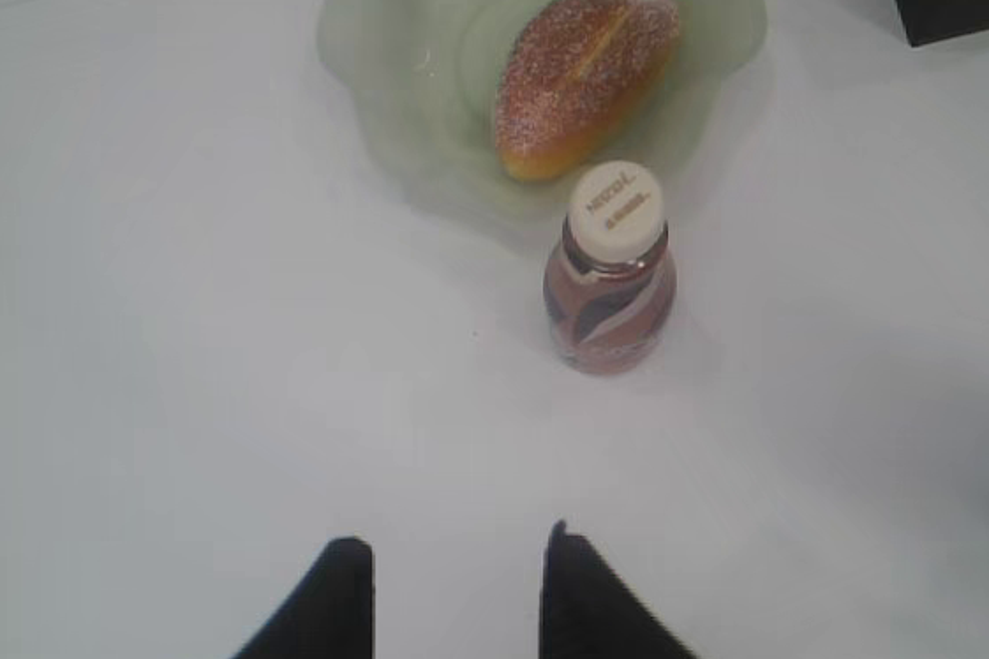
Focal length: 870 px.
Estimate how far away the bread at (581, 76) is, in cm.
41.6
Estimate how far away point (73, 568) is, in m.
0.47
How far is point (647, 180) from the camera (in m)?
0.29
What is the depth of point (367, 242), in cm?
47.6
